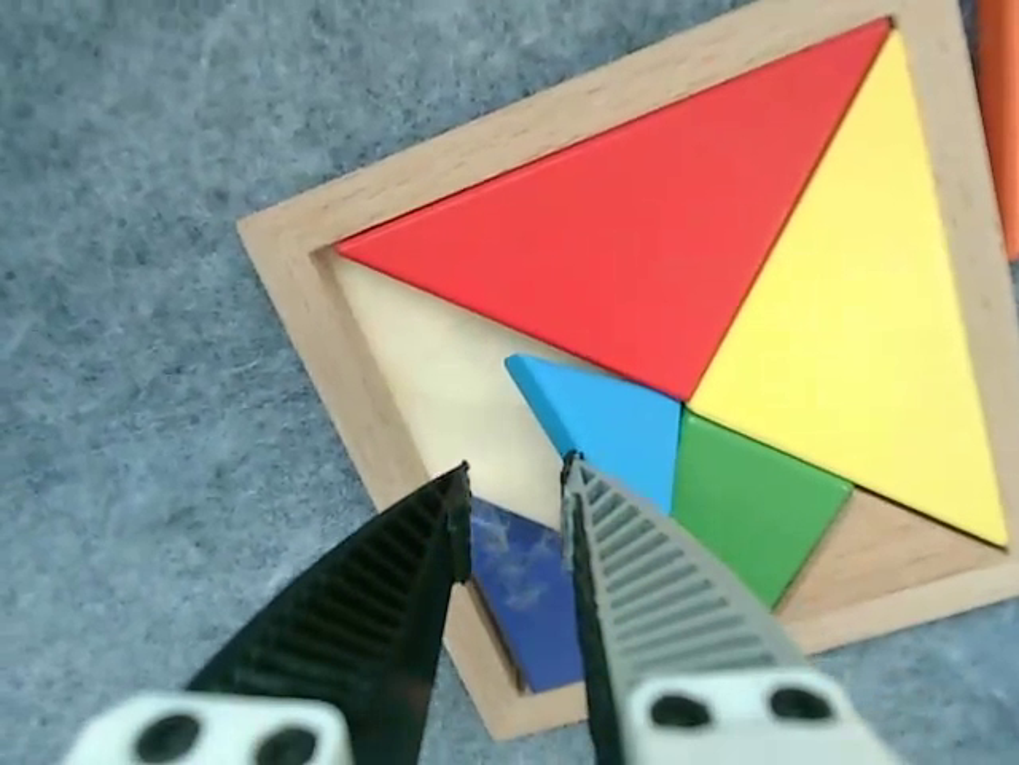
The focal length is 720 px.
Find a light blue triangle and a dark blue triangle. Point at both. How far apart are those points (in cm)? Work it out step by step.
Light blue triangle: pixel (612, 421), depth ≈ 13.1 cm
Dark blue triangle: pixel (537, 603), depth ≈ 14.8 cm
Gap across the image ≈ 4.0 cm
Depth gap = 14.8 − 13.1 = 1.7 cm
Total distance = √(gap across the image² + depth gap²) = √(4.0² + 1.7²) = 4.3 cm
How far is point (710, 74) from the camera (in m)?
0.114
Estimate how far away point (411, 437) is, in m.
0.142
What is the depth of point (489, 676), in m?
0.153
